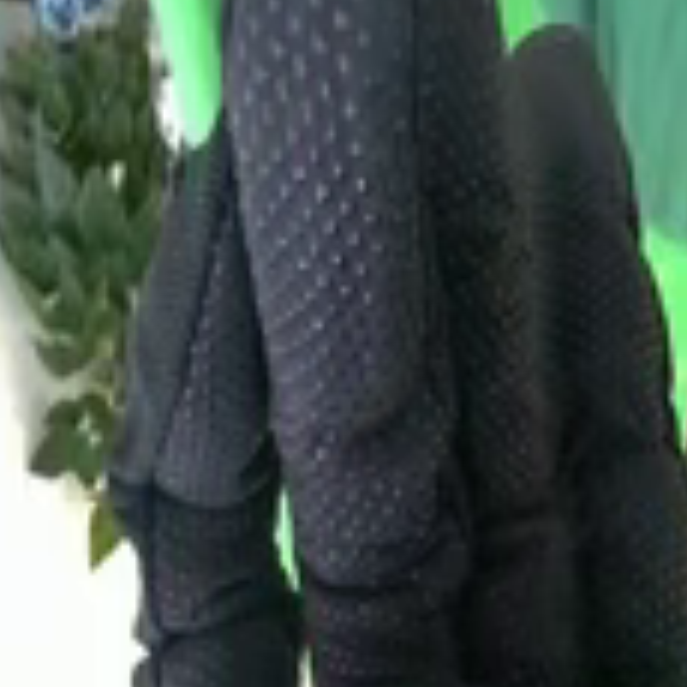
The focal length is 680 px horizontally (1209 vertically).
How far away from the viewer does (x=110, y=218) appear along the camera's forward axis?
2.25 m

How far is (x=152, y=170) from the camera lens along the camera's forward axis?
232.3 cm

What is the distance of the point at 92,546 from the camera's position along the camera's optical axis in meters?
2.10

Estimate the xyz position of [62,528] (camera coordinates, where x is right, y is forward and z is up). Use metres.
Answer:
(-0.829, 2.138, -0.317)

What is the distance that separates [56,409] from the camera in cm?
218.1

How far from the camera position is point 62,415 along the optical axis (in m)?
2.19

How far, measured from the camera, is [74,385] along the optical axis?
2223 mm

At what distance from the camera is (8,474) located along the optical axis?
207.8 cm

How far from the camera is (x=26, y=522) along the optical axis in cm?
210.1

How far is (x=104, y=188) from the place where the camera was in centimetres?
223.3
